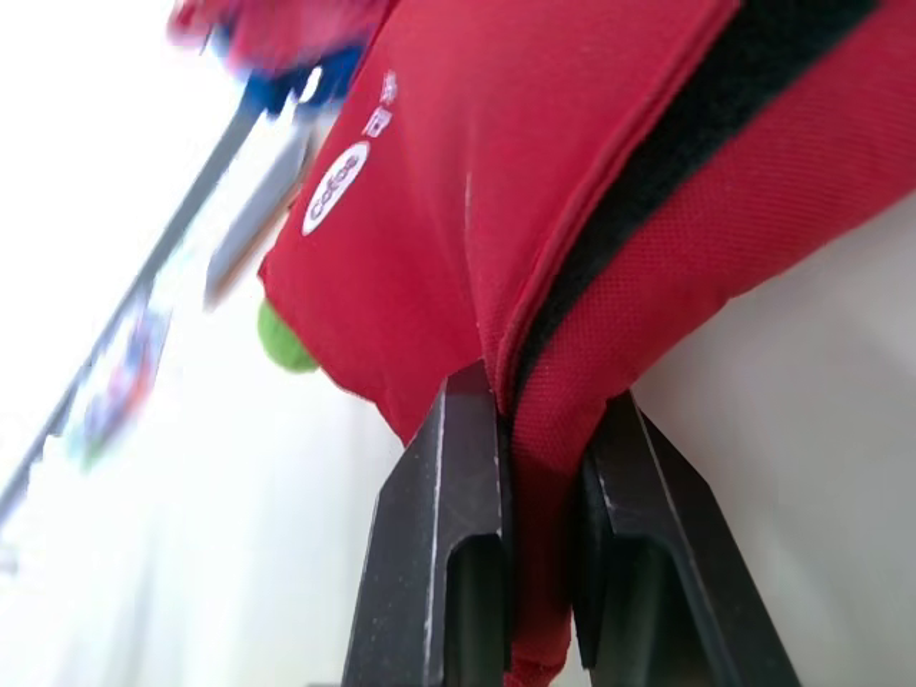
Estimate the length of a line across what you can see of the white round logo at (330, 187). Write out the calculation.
True span: about 3.4 cm
Endpoints: (302, 227), (365, 141)
Span in pixels = sqrt((365 - 302)^2 + (227 - 141)^2) = 107 px
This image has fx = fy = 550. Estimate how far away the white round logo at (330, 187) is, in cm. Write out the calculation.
Distance = focal length * true span / span in pixels = 550 * 3.4 / 107 = 17.5 cm
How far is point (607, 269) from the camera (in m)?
0.061
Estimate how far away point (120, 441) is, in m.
0.476
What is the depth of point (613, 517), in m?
0.057
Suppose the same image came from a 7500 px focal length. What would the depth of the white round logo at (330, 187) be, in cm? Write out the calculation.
Distance = focal length * true span / span in pixels = 7500 * 3.4 / 107 = 238.3 cm
